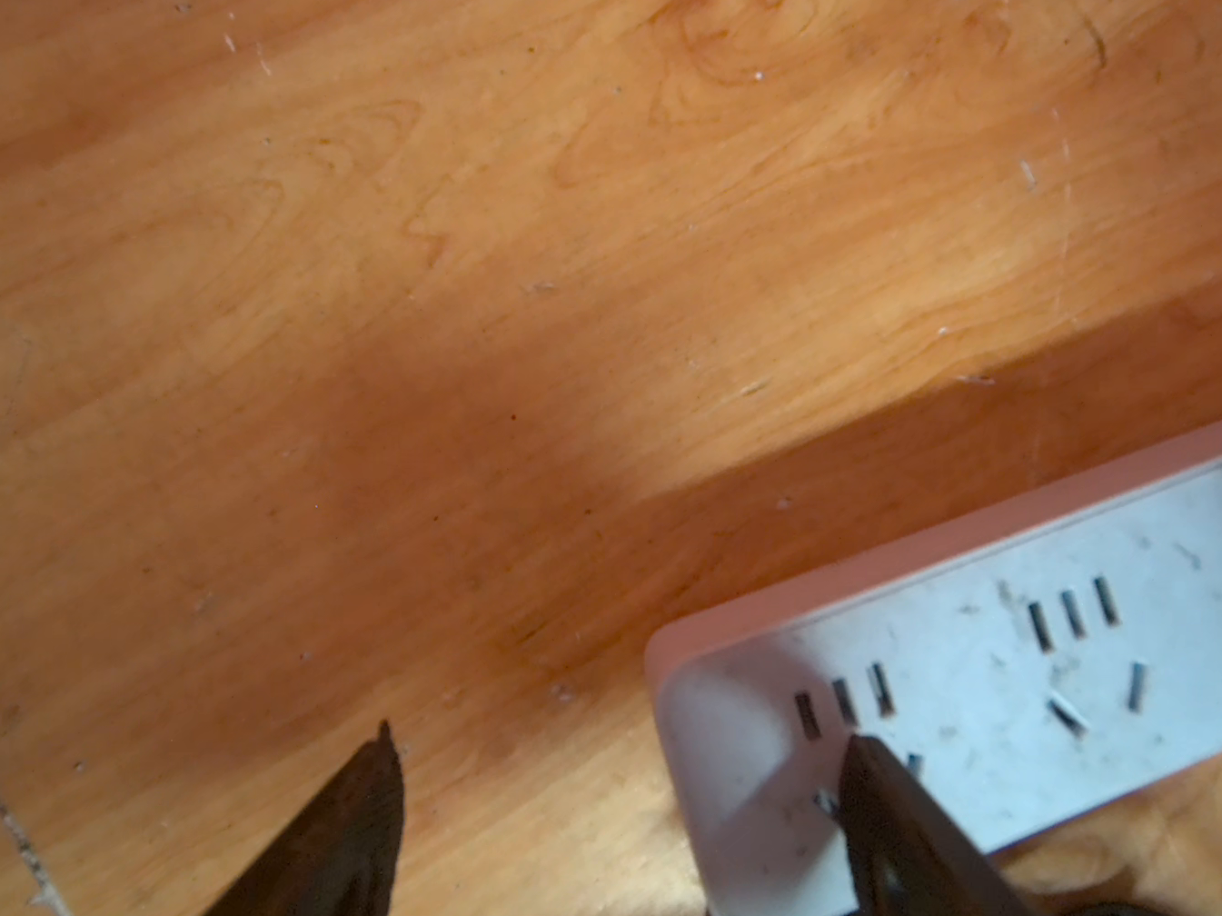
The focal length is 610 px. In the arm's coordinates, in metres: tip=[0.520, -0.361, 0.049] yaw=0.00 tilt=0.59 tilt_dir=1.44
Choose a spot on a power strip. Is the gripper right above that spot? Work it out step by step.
Power strip: pixel (1150, 652)
Going straight down, the gripper lands at: (605, 714)
Offset right in the image ≈ 0.088 m
Offset up in the image ≈ 0.015 m
Image right, in the arm's axes = (cos(yaw), sin(yaw)) = (cos(0.00), sin(0.00)) = (1.000, 0.000)
Image up, in the arm's axes = (-sin(yaw), cos(yaw)) = (0.000, 1.000)
Move = offset right × image right + offset up × image up = 0.088 × (1.000, 0.000) + 0.015 × (0.000, 1.000) = (0.088, 0.015) m
Goal = tip + move = (0.520, -0.361) + (0.088, 0.015) = (0.608, -0.346) m
Length of the move = √(0.088² + 0.015²) = 0.089 m
Lined up (within 0.02 m)? 0.089 ≥ 0.02, so no
